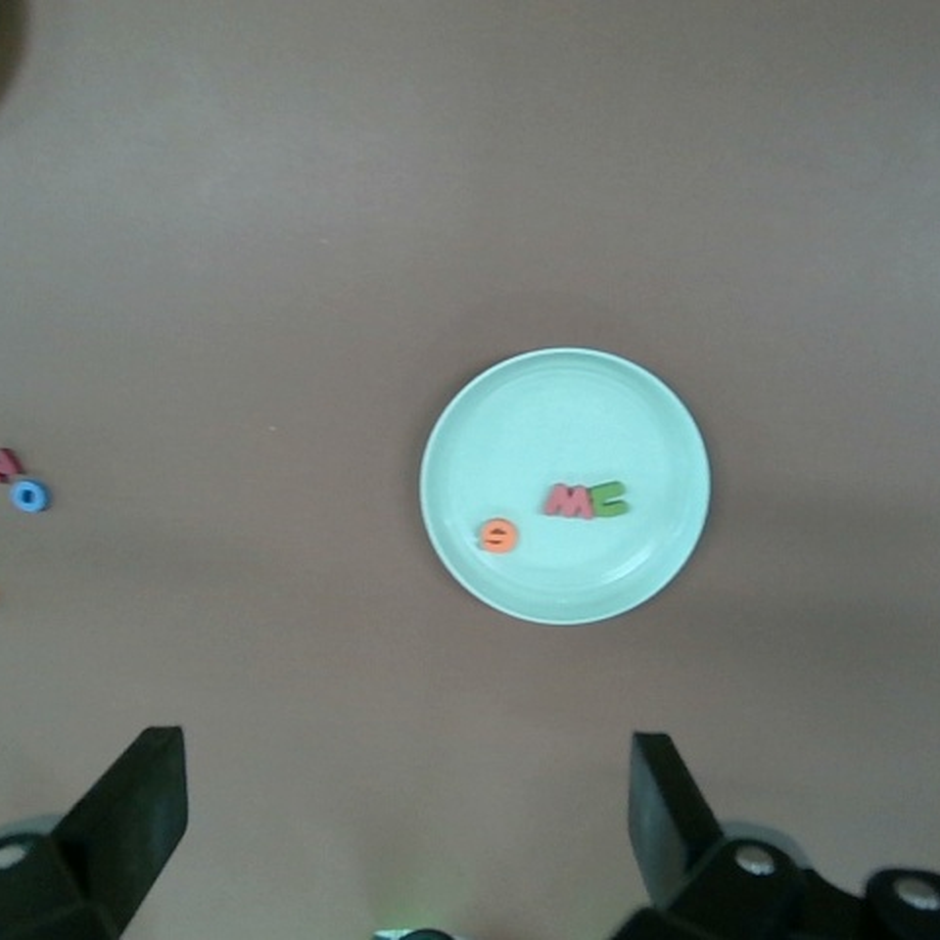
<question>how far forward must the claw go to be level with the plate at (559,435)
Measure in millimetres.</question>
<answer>380</answer>
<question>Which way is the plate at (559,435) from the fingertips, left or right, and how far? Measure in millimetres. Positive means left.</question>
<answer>-81</answer>
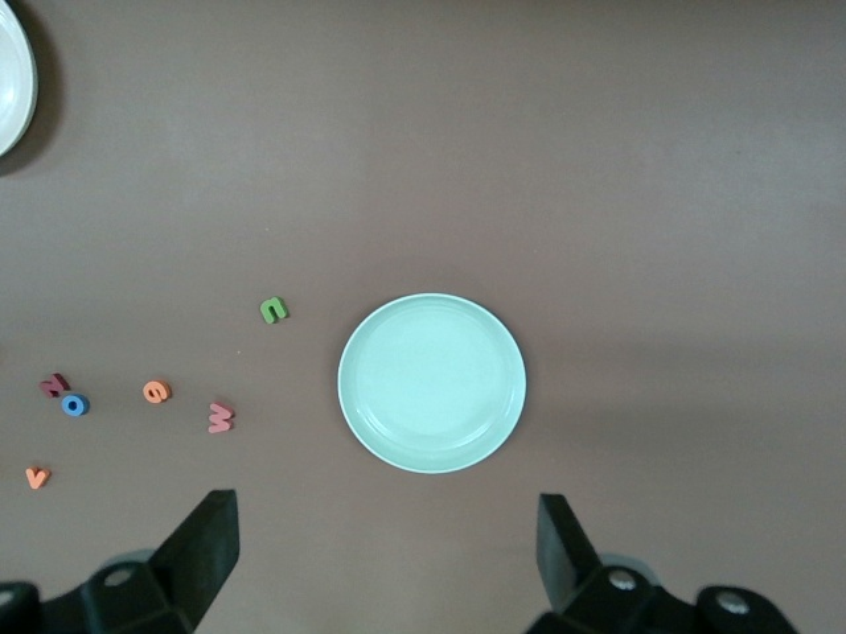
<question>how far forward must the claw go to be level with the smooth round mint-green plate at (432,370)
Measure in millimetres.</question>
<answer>391</answer>
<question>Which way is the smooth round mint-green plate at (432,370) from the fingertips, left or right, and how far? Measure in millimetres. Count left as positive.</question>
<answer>-22</answer>
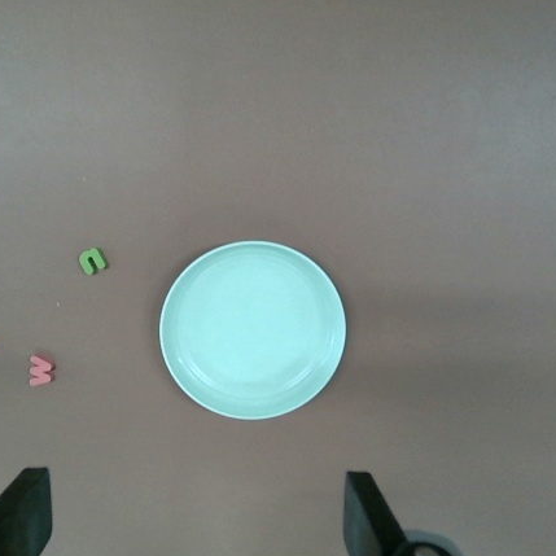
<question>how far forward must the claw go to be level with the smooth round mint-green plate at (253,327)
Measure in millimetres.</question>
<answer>391</answer>
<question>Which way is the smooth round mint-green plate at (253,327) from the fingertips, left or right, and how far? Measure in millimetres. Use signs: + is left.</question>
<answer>-35</answer>
